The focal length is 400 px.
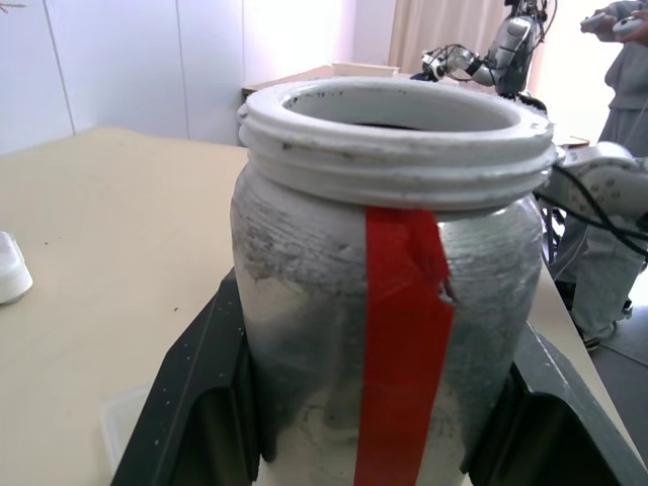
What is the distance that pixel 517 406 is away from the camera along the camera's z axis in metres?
0.060

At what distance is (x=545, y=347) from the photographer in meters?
0.067

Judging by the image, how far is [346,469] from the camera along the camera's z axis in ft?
0.210

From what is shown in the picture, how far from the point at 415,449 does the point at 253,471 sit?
2.8 cm

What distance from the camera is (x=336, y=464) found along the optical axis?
6.4 centimetres

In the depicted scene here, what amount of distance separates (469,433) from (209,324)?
0.046 metres

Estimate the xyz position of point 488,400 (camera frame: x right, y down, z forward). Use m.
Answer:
(0.025, 0.024, 0.061)

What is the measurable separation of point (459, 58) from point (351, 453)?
2.834 feet

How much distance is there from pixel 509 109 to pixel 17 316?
35.3 cm

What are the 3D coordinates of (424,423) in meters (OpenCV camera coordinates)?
(0.015, 0.027, 0.059)

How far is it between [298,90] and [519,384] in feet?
0.189

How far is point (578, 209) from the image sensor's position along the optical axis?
0.347m

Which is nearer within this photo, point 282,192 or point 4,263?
point 282,192

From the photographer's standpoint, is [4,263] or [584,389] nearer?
[584,389]

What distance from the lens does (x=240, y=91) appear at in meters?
1.150

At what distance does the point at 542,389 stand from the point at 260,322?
0.043m

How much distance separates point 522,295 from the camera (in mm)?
59

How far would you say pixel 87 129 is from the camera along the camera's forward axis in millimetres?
763

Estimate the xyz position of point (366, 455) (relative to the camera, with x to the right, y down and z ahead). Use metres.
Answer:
(0.006, 0.033, 0.062)

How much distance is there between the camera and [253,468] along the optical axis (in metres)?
0.068
